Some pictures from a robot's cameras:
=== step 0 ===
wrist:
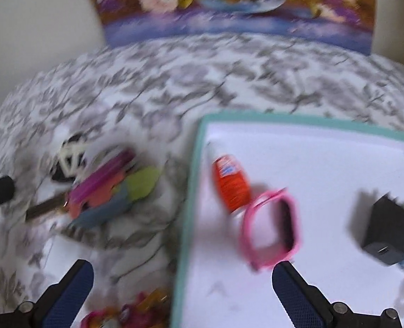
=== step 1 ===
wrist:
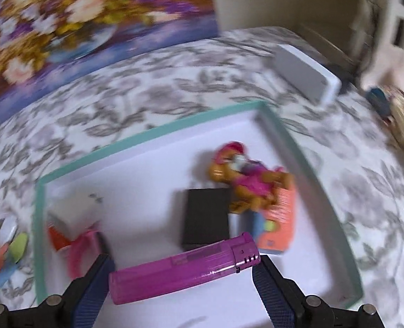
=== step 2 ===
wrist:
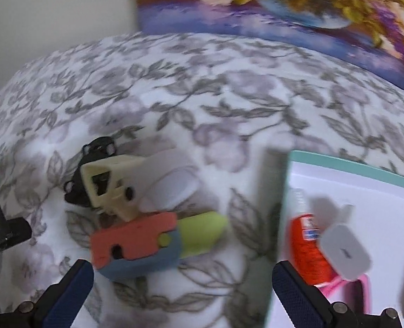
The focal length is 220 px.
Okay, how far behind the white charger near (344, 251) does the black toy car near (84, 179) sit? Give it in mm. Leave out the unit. 34
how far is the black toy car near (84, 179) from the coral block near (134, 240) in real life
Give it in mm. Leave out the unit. 59
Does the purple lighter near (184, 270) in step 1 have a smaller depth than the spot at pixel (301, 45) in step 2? yes
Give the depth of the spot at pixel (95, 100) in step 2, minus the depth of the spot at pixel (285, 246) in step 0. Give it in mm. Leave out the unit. 110
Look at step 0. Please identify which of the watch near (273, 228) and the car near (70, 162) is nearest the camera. watch
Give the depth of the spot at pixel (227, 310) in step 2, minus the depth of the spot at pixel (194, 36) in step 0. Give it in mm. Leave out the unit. -263
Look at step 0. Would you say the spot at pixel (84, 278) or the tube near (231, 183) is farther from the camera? tube near (231, 183)
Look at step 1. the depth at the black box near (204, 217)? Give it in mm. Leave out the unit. 168
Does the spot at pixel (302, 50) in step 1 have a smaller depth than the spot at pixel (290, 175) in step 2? no
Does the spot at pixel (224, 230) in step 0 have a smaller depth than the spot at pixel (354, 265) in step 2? no
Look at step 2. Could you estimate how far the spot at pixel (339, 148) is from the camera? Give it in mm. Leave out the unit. 196
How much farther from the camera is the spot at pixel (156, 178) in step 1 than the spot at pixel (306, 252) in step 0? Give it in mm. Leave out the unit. 72
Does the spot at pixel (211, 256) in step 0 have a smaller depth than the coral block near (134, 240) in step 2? no
